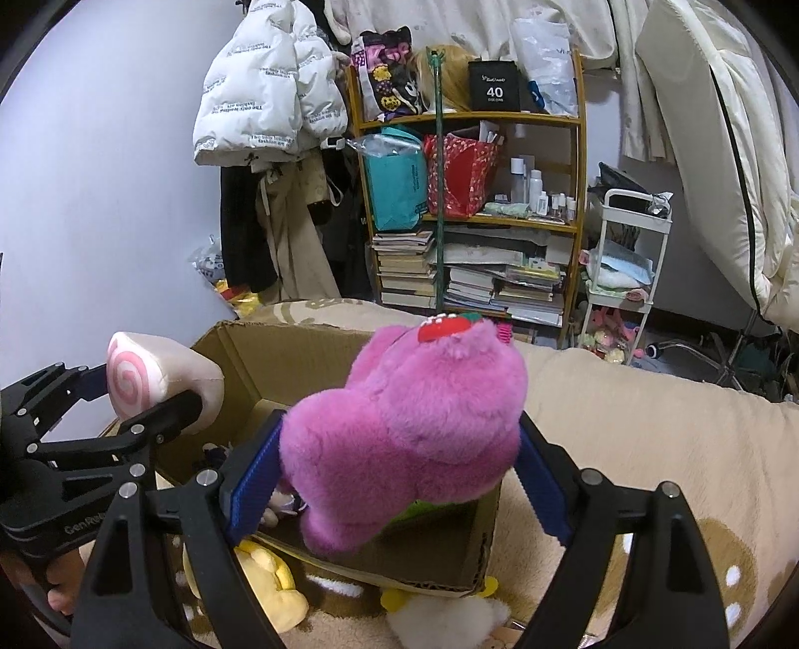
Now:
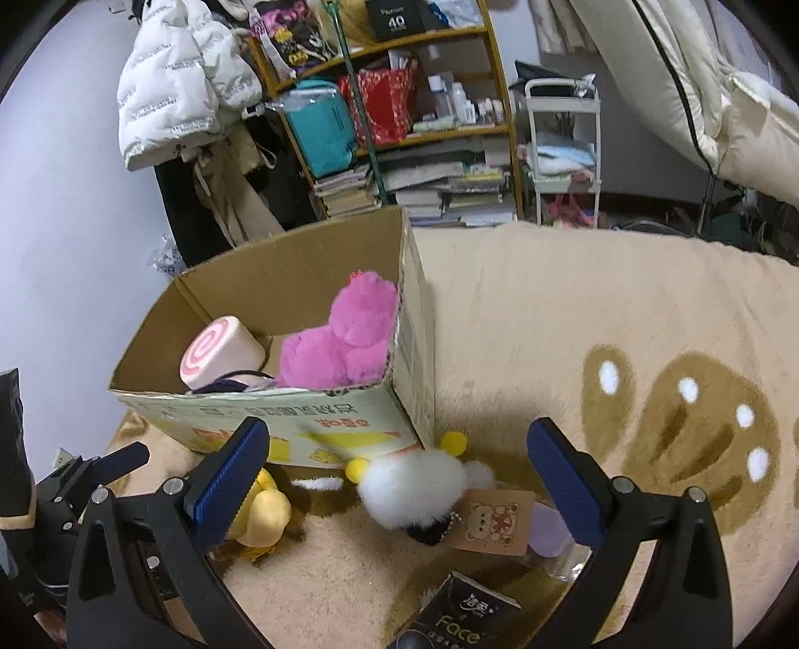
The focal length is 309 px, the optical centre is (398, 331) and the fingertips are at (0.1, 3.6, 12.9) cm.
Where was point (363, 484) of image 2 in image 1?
[395, 614]
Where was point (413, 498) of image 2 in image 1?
[446, 637]
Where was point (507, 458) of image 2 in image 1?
[525, 601]
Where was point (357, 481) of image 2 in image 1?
[389, 608]
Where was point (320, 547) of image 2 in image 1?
[327, 642]
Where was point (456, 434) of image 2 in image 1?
[491, 578]
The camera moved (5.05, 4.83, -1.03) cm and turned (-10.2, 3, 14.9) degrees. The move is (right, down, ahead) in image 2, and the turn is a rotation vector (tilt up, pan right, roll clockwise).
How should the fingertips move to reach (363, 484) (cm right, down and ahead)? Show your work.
Match in image 1: (395, 614)
Lens distortion: too large to triangulate
Depth by eye ≈ 15.5 cm
Right of the camera ≈ -1.9 cm
Down from the camera ≈ 8.5 cm
From the fingertips = (right, down, depth) - fingertips = (-1.9, 8.5, 15.5) - (0.1, 3.6, 12.9) = (-2.0, 4.9, 2.6) cm
Would closing now pinch that exact spot? no
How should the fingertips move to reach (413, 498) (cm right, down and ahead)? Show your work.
Match in image 1: (446, 637)
Lens distortion: too large to triangulate
Depth by eye ≈ 14.0 cm
Right of the camera ≈ 0.8 cm
Down from the camera ≈ 8.5 cm
From the fingertips = (right, down, depth) - fingertips = (0.8, 8.5, 14.0) - (0.1, 3.6, 12.9) = (0.7, 4.9, 1.1) cm
Would closing now pinch that exact spot? no
